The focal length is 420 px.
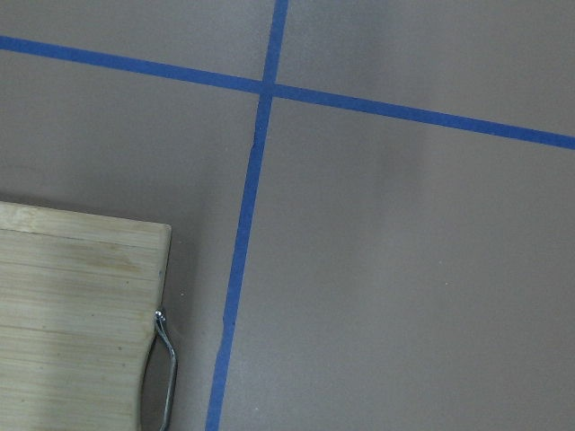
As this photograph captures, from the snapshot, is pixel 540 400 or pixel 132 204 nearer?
pixel 132 204

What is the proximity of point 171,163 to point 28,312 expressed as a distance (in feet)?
0.483

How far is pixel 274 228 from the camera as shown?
328mm

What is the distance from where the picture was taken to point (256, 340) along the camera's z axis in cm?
32.5

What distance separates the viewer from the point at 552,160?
347 mm

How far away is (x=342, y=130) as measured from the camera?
33.4 cm

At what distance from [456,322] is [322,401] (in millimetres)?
126

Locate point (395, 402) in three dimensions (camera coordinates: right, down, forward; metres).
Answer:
(0.086, 0.151, 0.332)

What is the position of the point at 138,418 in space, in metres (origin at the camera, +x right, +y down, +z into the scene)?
(-0.110, 0.150, 0.304)

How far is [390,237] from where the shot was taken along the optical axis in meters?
0.335

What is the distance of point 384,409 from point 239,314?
0.139 m

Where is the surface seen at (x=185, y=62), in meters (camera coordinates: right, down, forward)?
(-0.081, -0.119, 0.325)

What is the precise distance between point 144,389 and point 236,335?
80mm

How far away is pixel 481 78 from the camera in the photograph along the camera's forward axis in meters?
0.344

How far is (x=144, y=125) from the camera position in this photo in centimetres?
32.2

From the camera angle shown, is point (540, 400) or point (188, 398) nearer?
point (188, 398)

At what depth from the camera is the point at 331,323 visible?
12.98 inches

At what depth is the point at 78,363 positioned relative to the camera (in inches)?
11.75

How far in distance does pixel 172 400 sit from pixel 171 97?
0.767ft

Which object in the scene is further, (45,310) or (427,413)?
(427,413)

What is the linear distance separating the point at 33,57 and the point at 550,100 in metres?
0.417
